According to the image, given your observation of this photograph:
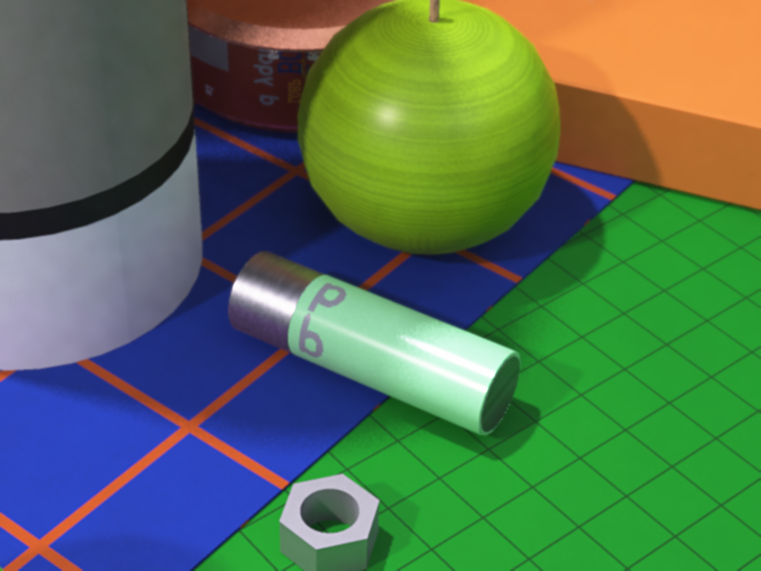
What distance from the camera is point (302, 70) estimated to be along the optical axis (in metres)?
0.444

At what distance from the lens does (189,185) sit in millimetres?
390

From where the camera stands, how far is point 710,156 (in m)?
0.433

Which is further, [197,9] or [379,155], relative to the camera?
[197,9]

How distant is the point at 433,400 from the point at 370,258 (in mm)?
68

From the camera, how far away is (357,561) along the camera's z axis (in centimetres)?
33.5

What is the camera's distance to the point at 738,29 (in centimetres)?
46.0

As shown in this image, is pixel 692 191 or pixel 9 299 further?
pixel 692 191

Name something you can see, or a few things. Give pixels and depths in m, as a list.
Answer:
- nut [329, 506]: 0.345 m

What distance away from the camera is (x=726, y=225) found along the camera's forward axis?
17.09 inches

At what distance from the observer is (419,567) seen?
338 millimetres

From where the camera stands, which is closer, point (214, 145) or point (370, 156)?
point (370, 156)

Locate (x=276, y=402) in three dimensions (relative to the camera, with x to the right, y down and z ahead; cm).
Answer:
(-2.5, 2.8, 37.5)

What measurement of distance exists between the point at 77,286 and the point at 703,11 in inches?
8.27

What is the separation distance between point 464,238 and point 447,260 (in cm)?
2.2

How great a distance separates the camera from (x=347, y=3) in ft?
1.481

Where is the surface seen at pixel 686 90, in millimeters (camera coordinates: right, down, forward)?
(84, -54, 434)

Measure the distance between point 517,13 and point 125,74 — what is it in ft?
0.514
